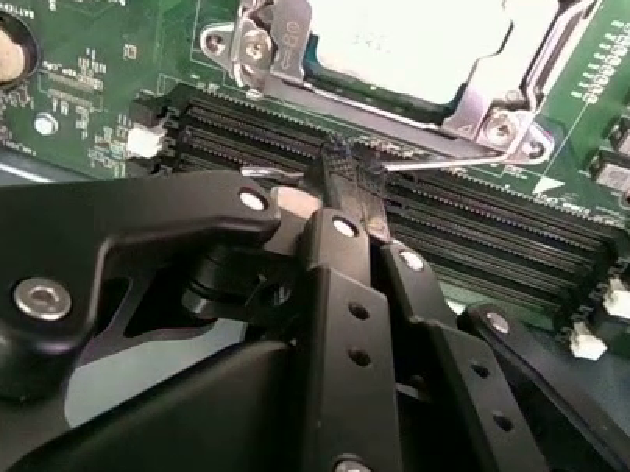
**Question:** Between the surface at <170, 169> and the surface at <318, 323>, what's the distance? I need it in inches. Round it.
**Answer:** about 5 in

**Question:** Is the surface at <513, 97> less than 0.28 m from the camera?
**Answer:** yes

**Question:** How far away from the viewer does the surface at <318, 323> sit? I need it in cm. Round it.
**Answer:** about 9 cm

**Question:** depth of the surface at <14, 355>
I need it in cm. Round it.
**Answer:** about 6 cm

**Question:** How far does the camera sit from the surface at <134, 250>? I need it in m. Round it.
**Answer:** about 0.09 m

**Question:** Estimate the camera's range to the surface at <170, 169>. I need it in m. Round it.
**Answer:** about 0.19 m

